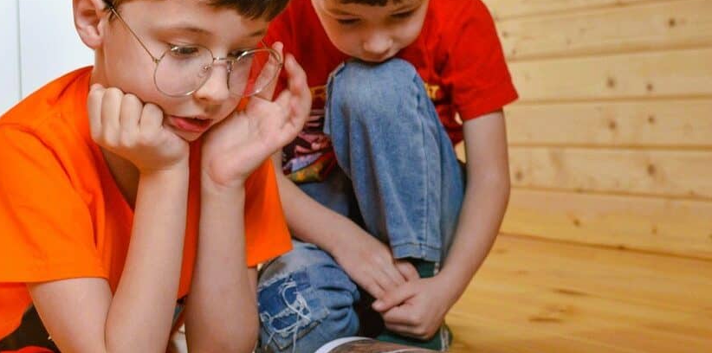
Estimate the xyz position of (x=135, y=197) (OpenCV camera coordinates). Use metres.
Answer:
(-0.26, 0.03, 1.24)

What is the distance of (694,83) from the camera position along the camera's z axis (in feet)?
8.24

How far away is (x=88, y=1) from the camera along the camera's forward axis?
1.11m

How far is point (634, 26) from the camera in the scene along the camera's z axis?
8.66 feet

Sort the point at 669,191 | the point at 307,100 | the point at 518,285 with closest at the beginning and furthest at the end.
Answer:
the point at 307,100, the point at 518,285, the point at 669,191

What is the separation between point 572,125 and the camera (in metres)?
2.84

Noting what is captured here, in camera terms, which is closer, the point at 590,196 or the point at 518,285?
the point at 518,285

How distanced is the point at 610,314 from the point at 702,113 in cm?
87

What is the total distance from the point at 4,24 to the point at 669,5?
171 cm

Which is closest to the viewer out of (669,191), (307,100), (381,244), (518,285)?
(307,100)

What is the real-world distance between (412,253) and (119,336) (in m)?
0.49

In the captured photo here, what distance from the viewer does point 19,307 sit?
4.17 feet

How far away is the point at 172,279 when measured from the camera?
43.3 inches

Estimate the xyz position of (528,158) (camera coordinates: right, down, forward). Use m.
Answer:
(0.50, -0.05, 2.99)

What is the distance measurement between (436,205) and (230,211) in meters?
0.38

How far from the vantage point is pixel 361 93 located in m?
1.42

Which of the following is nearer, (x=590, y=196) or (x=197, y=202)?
(x=197, y=202)

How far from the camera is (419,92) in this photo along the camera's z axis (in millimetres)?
1439

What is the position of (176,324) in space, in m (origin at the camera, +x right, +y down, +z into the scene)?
(-0.24, 0.20, 1.39)

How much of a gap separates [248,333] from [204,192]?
7.2 inches

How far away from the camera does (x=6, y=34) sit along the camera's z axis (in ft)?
9.08

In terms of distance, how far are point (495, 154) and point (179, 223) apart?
1.80 ft
